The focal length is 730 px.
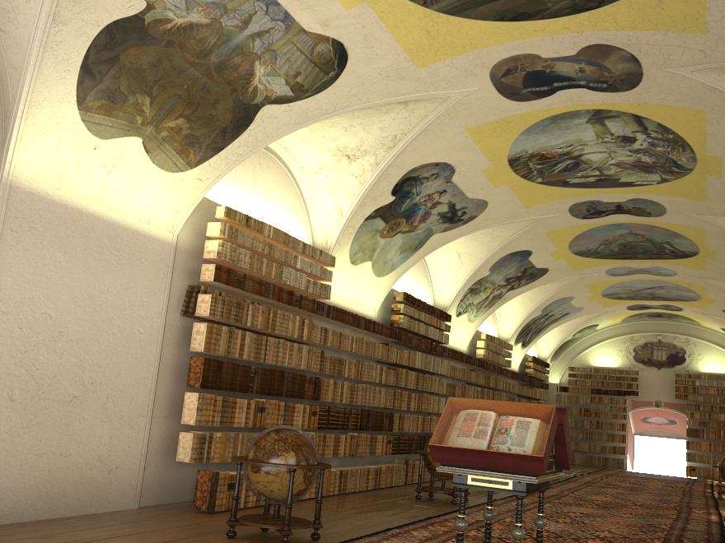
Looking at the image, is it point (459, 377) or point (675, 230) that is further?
point (459, 377)

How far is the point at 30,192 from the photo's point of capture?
9.16m

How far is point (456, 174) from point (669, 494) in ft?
42.8

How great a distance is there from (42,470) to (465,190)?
10748mm

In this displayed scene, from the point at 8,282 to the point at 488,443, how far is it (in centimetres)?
597

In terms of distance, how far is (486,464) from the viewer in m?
7.78

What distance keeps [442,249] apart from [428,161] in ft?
22.5

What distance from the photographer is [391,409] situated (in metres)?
19.7

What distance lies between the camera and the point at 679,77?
1141cm

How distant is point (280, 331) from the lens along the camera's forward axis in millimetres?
13388

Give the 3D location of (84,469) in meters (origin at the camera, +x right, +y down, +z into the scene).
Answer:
(-3.76, 2.68, 9.95)

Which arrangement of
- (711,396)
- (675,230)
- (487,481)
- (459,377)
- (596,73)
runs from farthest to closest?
(711,396), (459,377), (675,230), (596,73), (487,481)

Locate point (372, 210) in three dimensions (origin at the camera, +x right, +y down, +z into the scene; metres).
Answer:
(0.22, -1.31, 15.65)

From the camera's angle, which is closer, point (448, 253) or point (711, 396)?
point (448, 253)

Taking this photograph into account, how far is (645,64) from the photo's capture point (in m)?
11.3

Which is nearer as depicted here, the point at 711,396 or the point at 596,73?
the point at 596,73

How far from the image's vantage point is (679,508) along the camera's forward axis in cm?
1759

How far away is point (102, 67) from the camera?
9.16m

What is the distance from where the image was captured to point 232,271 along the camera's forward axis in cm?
1205

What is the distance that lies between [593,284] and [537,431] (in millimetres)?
21413

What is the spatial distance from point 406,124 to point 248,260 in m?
3.90

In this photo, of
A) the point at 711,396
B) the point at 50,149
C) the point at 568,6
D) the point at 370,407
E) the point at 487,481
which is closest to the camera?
the point at 487,481

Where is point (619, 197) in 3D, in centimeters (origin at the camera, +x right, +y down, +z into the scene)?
(639, -185, 1807)
